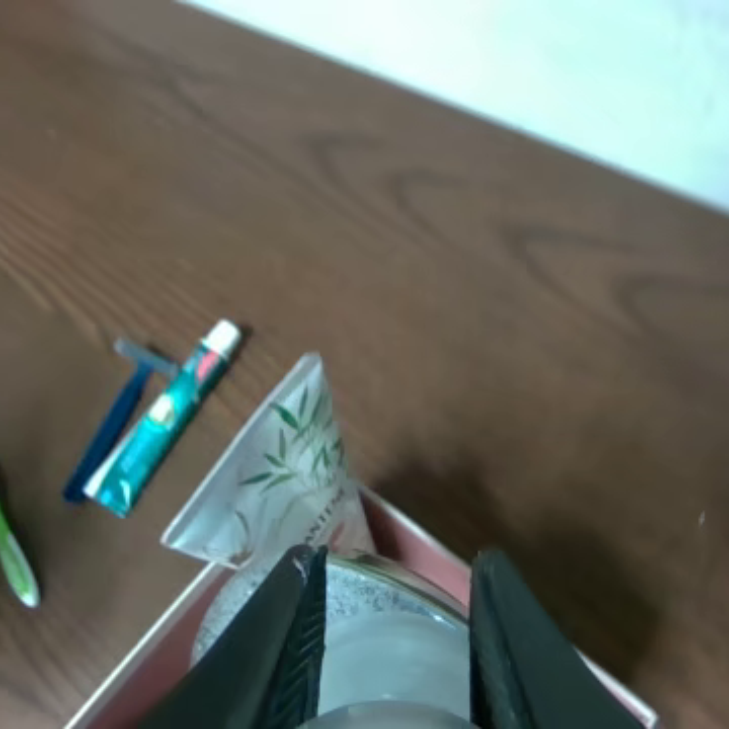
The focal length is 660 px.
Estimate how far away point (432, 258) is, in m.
0.495
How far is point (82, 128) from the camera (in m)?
0.606
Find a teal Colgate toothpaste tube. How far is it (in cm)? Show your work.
Location: (116, 484)
Opposite edges: (103, 503), (226, 322)
Span in pixels = √((226 - 103)² + (503 - 322)²) = 219 px
Actual span ≈ 14.2 cm
Depth = focal length · actual span / span in pixels = 660 · 14.2 / 219 = 42.8 cm
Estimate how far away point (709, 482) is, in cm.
39.5
